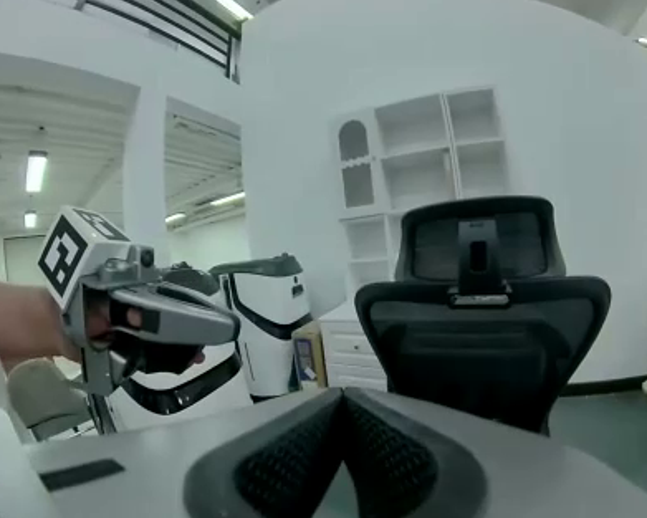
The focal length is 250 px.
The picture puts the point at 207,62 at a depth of 2.04 meters.
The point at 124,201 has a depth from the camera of 1.50 meters.
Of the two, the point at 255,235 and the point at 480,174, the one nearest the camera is the point at 480,174.
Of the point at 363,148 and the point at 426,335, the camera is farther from the point at 363,148.
